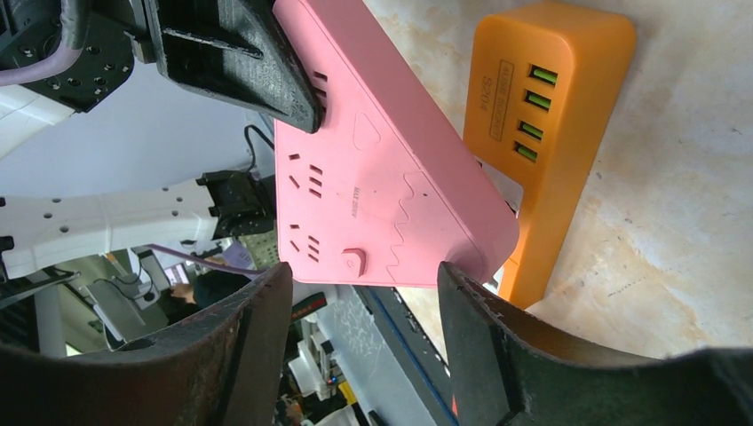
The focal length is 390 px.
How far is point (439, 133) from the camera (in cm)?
14.4
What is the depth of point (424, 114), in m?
0.143
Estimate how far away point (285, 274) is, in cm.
13.1
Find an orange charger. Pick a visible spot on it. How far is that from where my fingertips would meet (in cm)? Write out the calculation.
Where the fingertips would meet: at (366, 268), depth ≈ 14.9 cm
Orange charger: at (552, 48), depth ≈ 12.6 cm
Ahead = object depth - fingertip depth = 12.6 - 14.9 = -2.3 cm
Right of the fingertips ≈ 6.2 cm
Down from the fingertips ≈ -7.6 cm
Distance = sqrt(ahead^2 + right^2 + down^2) = sqrt((-2.3)^2 + 6.2^2 + (-7.6)^2) = 10.1 cm
